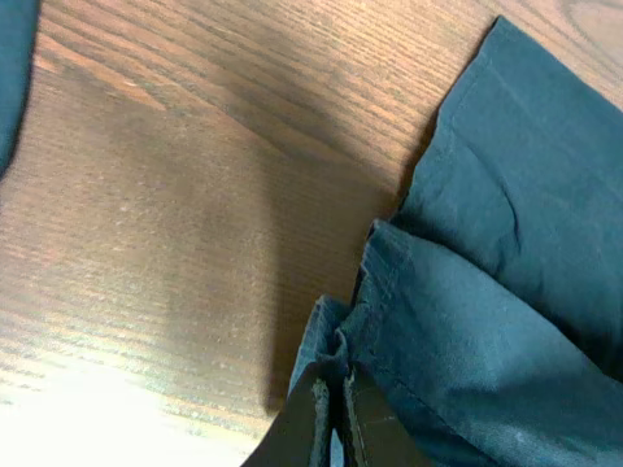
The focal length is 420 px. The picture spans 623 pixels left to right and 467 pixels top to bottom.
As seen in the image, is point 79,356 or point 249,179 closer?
point 79,356

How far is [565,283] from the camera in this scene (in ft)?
1.060

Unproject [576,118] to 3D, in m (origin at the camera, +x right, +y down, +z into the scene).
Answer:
(0.237, -0.102, 0.360)

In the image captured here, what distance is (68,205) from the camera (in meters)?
0.235

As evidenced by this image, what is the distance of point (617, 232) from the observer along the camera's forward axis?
347mm

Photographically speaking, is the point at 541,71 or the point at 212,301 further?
the point at 541,71

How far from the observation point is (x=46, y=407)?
0.217 meters

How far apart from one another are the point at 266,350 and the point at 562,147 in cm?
30.0

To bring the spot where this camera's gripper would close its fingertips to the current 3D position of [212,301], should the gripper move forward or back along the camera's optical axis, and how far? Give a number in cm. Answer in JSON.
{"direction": "forward", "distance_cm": 15.3}

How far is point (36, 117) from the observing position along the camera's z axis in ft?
0.780

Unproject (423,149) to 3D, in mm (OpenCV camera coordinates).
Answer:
(84, -62, 310)

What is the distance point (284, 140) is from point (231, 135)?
34mm

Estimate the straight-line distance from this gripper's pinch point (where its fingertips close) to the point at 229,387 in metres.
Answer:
0.166

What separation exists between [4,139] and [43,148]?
0.017m

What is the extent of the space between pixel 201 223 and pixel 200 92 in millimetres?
83

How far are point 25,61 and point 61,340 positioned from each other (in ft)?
0.498

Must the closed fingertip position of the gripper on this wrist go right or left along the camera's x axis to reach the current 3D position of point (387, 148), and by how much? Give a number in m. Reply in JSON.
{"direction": "right", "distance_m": 0.050}

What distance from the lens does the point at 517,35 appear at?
356 mm

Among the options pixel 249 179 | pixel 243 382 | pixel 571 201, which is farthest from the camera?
pixel 571 201

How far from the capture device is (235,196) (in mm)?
263

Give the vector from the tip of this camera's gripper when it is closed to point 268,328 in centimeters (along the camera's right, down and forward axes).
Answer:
(-3.0, 2.3, 16.0)

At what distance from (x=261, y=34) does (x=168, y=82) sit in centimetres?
7.3

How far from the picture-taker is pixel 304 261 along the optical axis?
0.269m

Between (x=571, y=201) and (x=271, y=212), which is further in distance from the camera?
(x=571, y=201)

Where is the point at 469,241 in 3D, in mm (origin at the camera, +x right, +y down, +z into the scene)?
(118, 6, 308)

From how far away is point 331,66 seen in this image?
11.76 inches

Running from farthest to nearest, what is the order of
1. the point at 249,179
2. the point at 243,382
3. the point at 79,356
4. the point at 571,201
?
1. the point at 571,201
2. the point at 249,179
3. the point at 243,382
4. the point at 79,356
